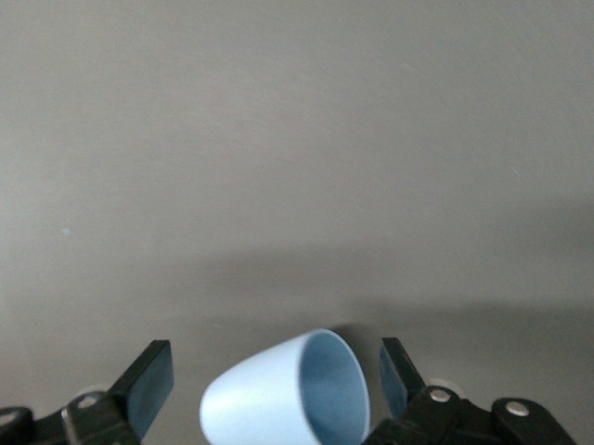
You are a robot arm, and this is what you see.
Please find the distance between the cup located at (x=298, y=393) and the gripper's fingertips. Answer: about 1.5 in
